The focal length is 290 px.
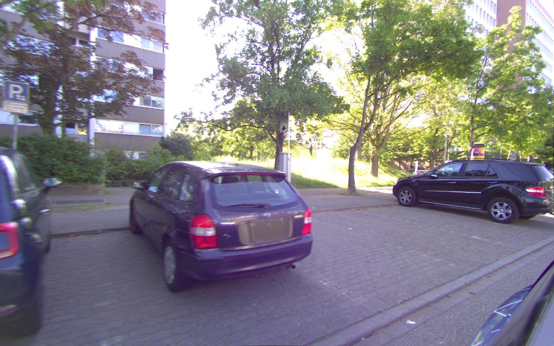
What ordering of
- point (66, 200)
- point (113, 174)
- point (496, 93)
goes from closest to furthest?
point (66, 200), point (113, 174), point (496, 93)

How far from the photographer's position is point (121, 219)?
600cm

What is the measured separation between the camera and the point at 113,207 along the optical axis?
7.38 m

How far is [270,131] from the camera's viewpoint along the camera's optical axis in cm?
1637

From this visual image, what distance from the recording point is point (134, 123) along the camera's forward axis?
98.0 ft

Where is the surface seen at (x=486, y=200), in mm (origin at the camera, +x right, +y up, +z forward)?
(6286, -873, 8428)

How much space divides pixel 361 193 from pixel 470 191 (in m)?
4.54

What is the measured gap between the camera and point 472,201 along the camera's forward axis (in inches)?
344

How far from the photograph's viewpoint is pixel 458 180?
9049mm

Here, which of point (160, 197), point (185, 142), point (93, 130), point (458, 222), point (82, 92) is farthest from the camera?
point (185, 142)

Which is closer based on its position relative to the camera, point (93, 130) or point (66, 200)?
point (66, 200)

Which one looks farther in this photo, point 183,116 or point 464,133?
point 464,133

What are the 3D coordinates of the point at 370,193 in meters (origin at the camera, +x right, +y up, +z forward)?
(4.39, -1.04, 12.92)

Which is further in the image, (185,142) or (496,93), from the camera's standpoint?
(185,142)

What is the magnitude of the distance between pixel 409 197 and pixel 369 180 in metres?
9.35

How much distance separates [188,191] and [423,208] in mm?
8700

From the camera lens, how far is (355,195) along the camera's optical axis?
12142 mm

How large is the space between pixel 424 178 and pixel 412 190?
639 mm

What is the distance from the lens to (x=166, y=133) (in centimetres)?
3150

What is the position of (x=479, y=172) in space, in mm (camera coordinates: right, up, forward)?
(6267, -76, 8682)

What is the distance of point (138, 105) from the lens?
1173 inches

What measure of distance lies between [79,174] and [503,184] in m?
13.6

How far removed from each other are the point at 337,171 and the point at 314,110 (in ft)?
42.2
